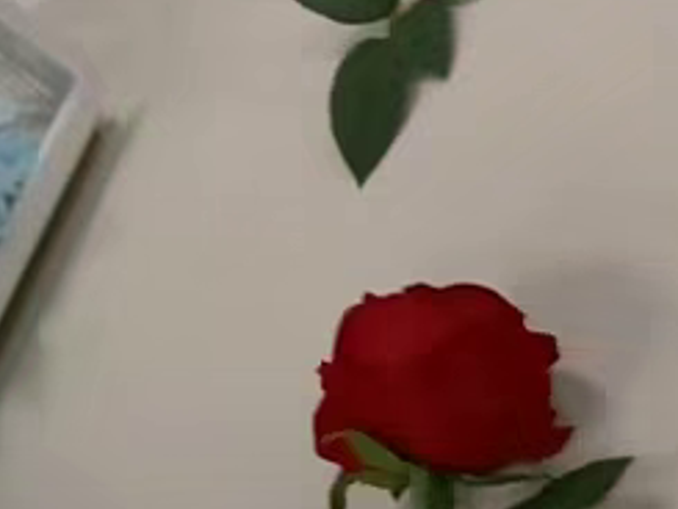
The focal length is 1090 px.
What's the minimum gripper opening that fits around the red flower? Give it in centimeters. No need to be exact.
8 centimetres
